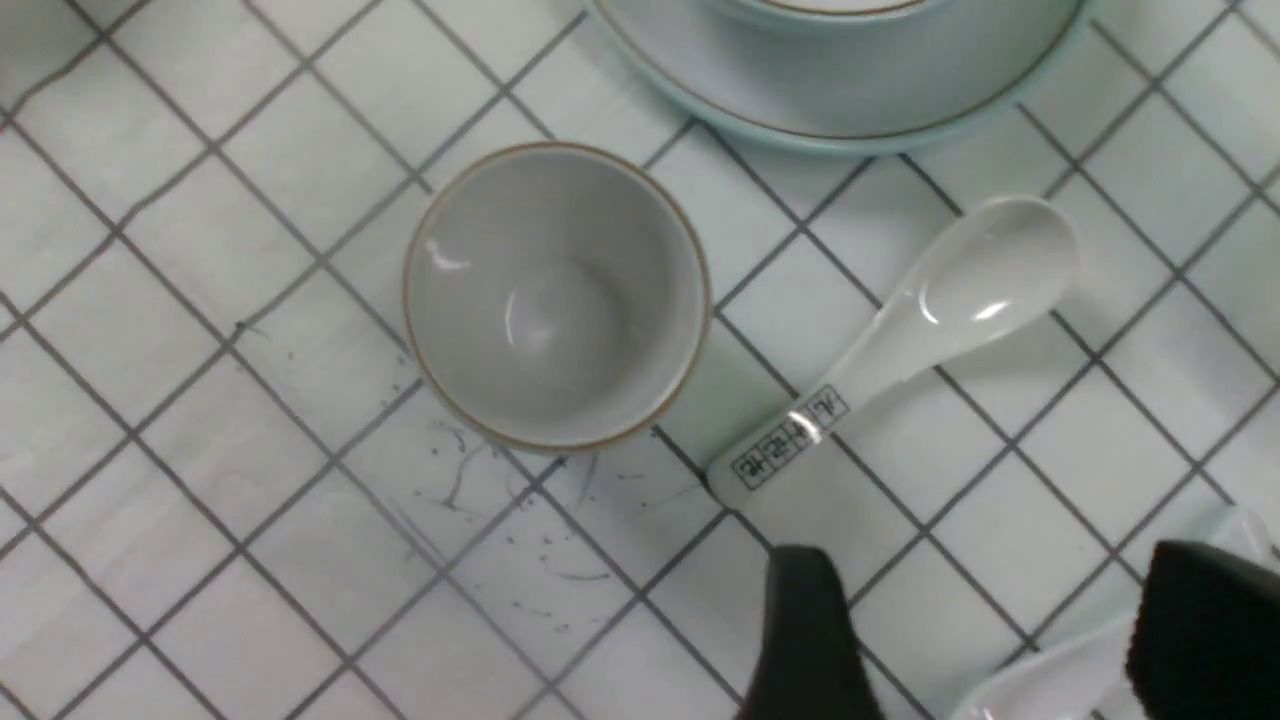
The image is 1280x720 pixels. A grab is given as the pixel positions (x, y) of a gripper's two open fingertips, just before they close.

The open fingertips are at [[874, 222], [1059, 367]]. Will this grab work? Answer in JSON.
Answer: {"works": true}

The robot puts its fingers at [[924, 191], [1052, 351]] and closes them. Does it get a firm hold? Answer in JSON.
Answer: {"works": true}

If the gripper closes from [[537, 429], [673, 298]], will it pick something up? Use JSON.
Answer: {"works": false, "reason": "too_narrow"}

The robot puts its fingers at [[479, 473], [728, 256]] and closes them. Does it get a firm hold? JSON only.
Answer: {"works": true}

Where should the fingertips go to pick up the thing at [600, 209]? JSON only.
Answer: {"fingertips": [[409, 369], [715, 271]]}

